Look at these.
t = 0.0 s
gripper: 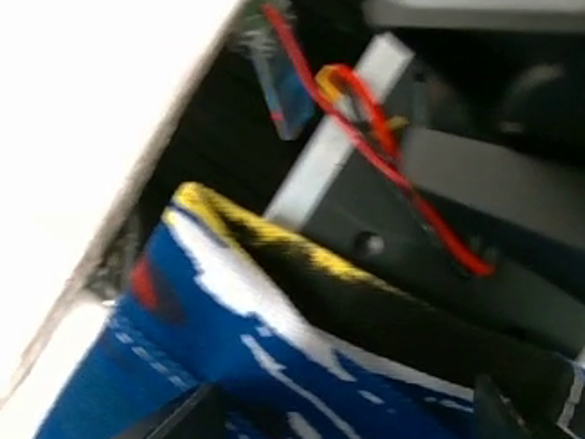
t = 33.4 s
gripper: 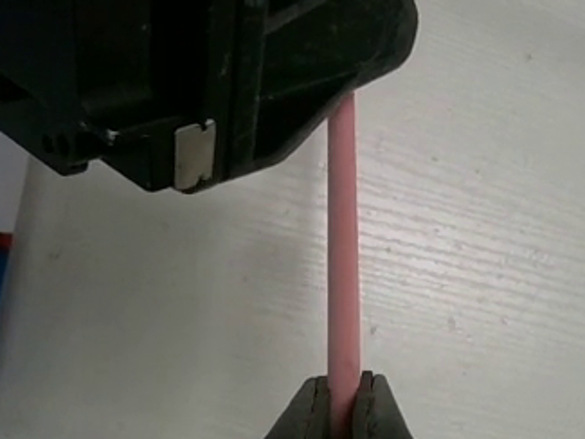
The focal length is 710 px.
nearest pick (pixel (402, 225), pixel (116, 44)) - Pixel (116, 44).
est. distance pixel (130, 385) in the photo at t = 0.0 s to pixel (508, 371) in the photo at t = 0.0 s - 8.4 cm.
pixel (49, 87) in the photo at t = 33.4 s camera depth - 9.6 cm.
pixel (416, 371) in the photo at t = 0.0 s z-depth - 15.2 cm.
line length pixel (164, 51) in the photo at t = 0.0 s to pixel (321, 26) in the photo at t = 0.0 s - 3.9 cm.
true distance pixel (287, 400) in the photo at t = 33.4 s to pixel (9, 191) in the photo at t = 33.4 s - 11.6 cm.
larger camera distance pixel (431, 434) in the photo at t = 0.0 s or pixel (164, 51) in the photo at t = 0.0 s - Pixel (164, 51) in the photo at t = 0.0 s.
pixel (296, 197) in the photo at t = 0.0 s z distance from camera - 17.9 cm.
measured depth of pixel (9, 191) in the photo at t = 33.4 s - 24.4 cm.
